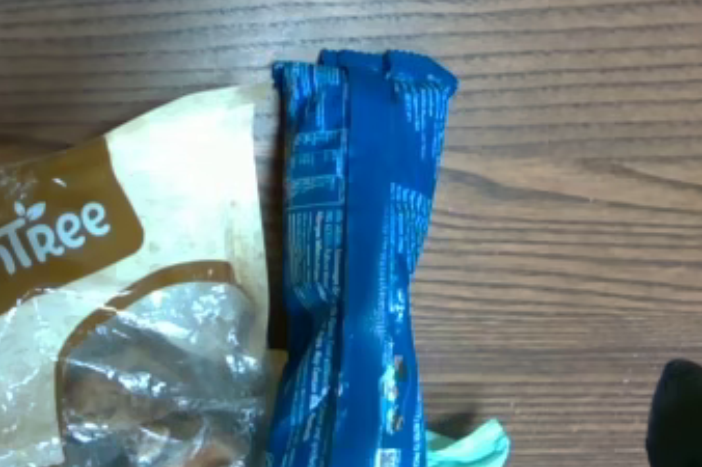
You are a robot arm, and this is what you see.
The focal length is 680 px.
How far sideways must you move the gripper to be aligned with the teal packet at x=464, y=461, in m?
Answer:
right: 0.063 metres
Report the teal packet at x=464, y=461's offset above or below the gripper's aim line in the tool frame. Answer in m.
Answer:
down: 0.126 metres
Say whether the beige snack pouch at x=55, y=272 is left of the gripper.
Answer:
yep
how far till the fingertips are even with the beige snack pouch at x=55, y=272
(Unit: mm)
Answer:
roughly 82 millimetres
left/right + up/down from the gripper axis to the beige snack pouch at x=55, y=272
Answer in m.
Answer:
left: 0.063 metres and down: 0.037 metres
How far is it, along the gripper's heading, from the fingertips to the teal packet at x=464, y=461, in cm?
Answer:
roughly 9.4 centimetres
